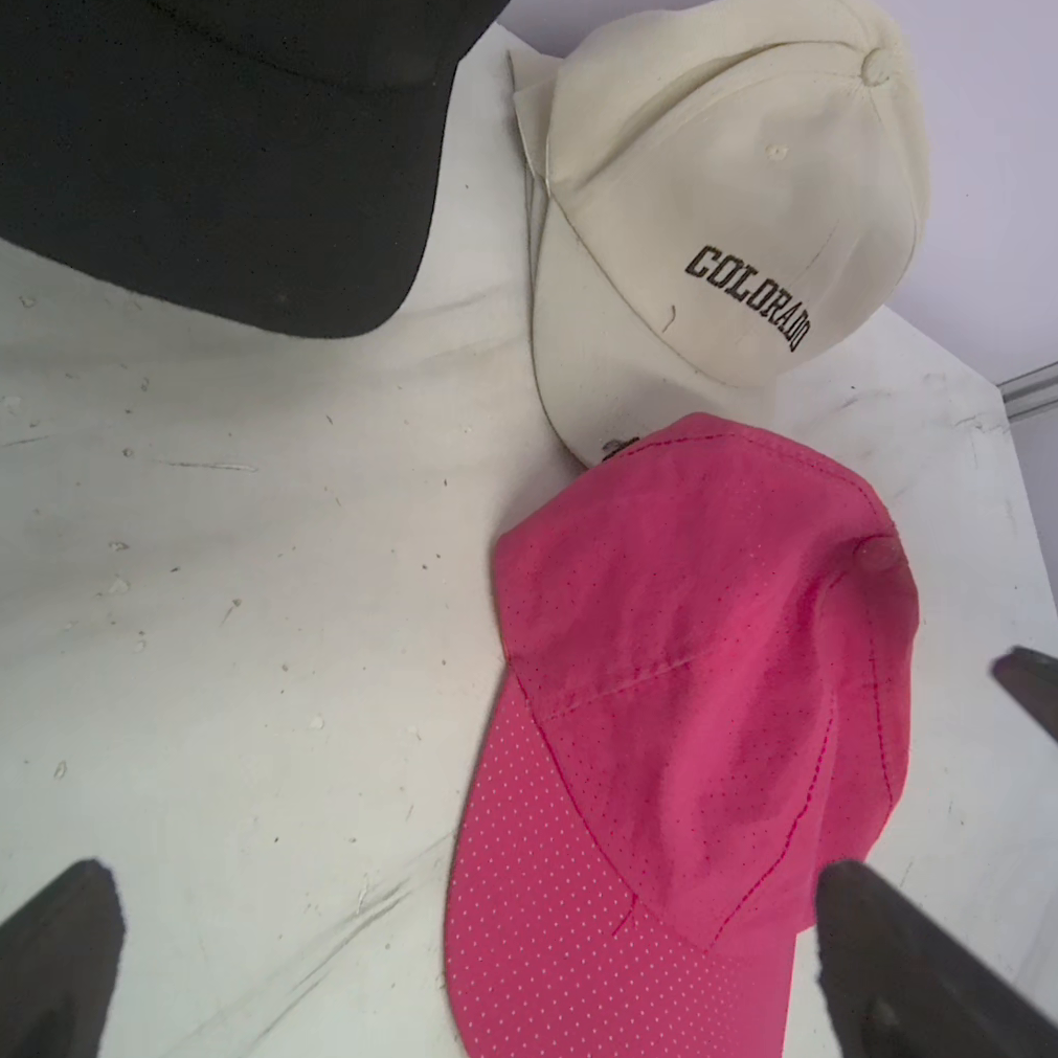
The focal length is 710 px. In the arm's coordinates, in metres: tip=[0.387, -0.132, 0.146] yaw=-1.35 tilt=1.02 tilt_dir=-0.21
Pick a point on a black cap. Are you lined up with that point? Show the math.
Black cap: pixel (153, 73)
Where the gripper would land if lowered vertically: (212, 869)
Gap right in the picture ≈ -0.060 m
Gap up in the picture ≈ 0.191 m
Picture right, in the arm's axes = (cos(yaw), sin(yaw)) = (cos(-1.35), sin(-1.35)) = (0.219, -0.976)
Picture up, in the arm's axes = (-sin(yaw), cos(yaw)) = (0.976, 0.219)
Move = gap right × picture right + gap up × picture up = -0.060 × (0.219, -0.976) + 0.191 × (0.976, 0.219) = (0.173, 0.100) m
New position = tip + move = (0.387, -0.132) + (0.173, 0.100) = (0.560, -0.032) m
Distance to move = √(0.173² + 0.100²) = 0.200 m
Lined up (within 0.02 m)? 0.200 ≥ 0.02, so no
